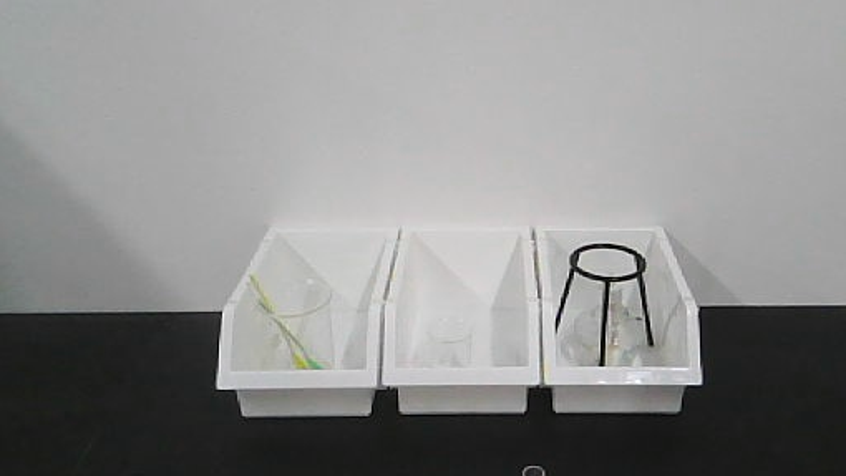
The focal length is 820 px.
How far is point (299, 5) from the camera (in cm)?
87.5
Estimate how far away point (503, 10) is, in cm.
87.6
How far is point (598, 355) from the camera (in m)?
0.89
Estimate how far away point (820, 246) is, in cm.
100.7
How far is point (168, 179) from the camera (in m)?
0.95
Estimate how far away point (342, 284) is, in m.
0.99
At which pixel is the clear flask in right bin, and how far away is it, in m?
(611, 332), 0.898 m
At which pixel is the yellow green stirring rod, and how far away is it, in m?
(301, 352), 0.903 m
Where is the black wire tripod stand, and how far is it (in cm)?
(607, 261), 98.1 cm
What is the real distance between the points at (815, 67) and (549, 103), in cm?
29.9
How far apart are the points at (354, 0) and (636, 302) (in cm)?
47.9
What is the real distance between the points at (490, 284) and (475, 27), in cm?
30.9
